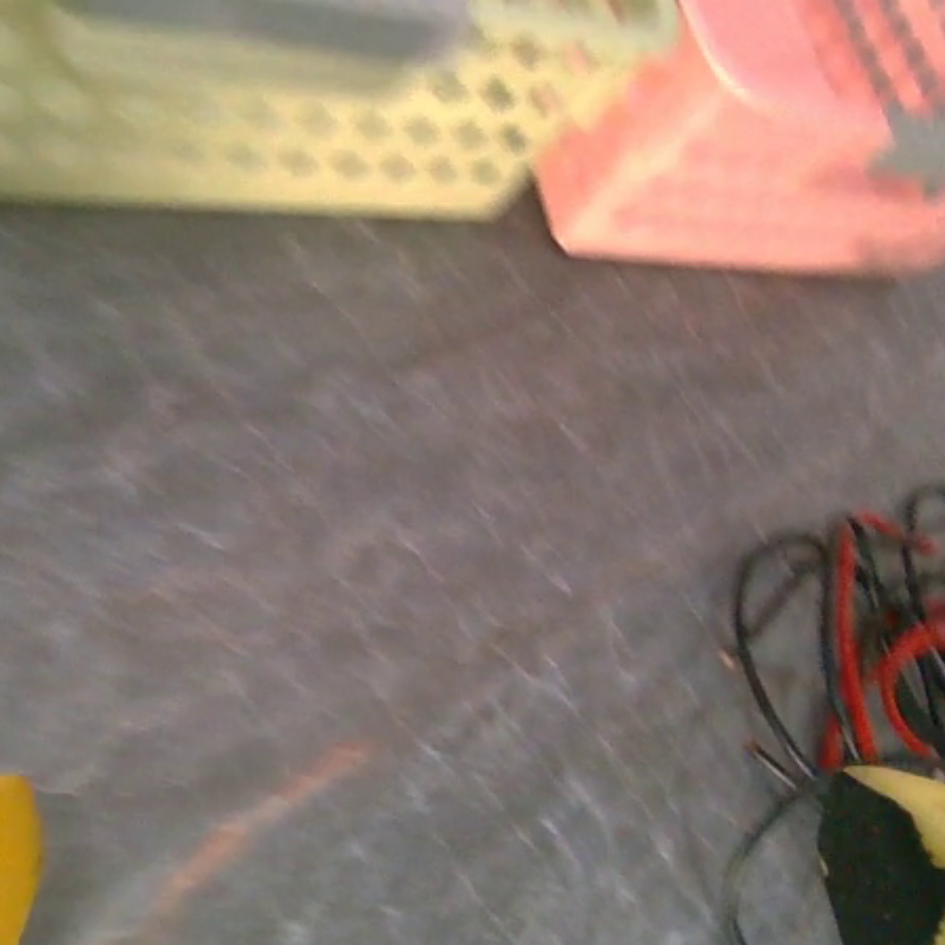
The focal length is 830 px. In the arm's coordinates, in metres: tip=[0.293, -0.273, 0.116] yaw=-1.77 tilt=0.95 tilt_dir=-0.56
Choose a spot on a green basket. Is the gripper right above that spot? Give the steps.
Green basket: at (174, 127)
Where the gripper would land: (223, 841)
Error right in the image ~ -0.034 m
Error up in the image ~ 0.153 m
Image right, in the arm's axes = (cos(yaw), sin(yaw)) = (cos(-1.77), sin(-1.77)) = (-0.198, -0.980)
Image up, in the arm's axes = (-sin(yaw), cos(yaw)) = (0.980, -0.198)
Move = error right * image right + error up * image up = -0.034 * (-0.198, -0.980) + 0.153 * (0.980, -0.198) = (0.157, 0.003) m
Target = tip + move = (0.293, -0.273) + (0.157, 0.003) = (0.450, -0.270) m
Length of the move = sqrt(0.157**2 + 0.003**2) = 0.157 m
Lined up (within 0.02 m)? 0.157 >= 0.02, so no
